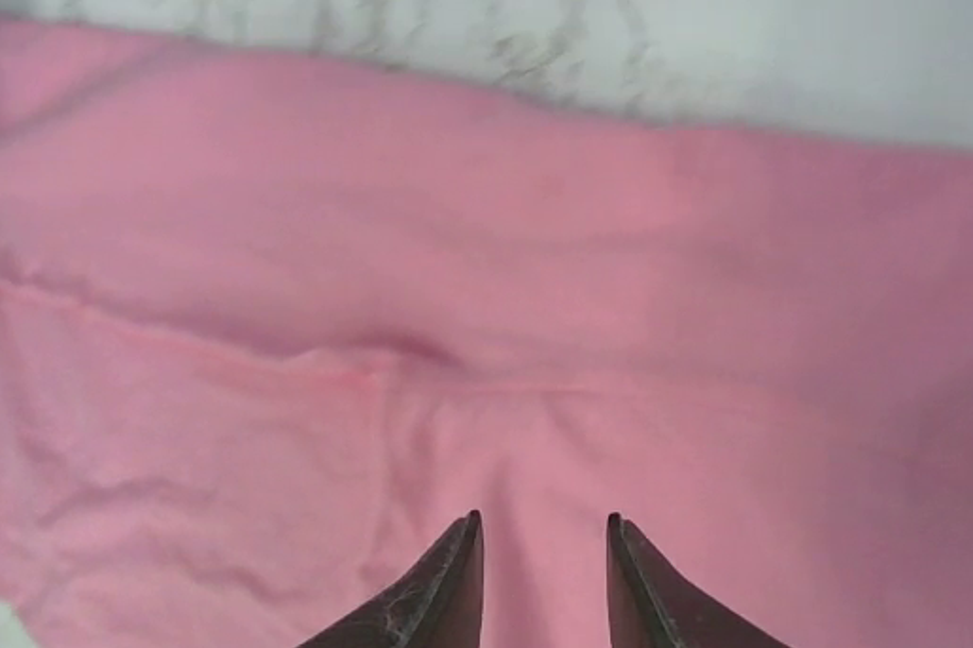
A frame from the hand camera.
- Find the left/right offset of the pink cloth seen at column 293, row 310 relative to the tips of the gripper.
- 9.9 cm to the left.
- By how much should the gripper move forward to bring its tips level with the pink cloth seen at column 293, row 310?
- 14.5 cm.
